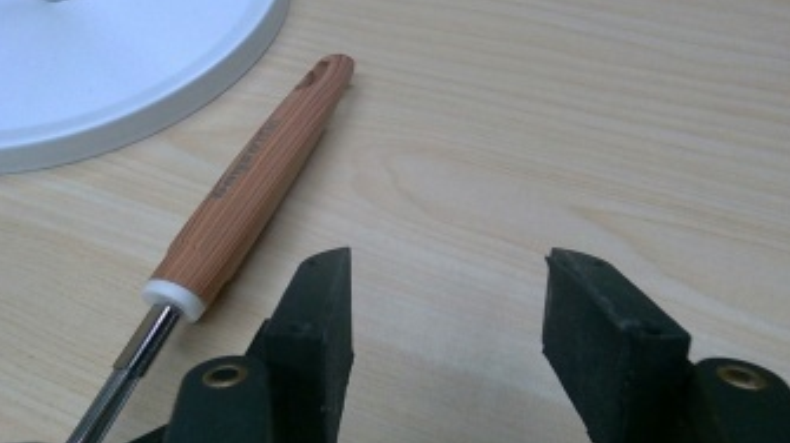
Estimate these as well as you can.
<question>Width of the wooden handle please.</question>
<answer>0.7 inches.</answer>
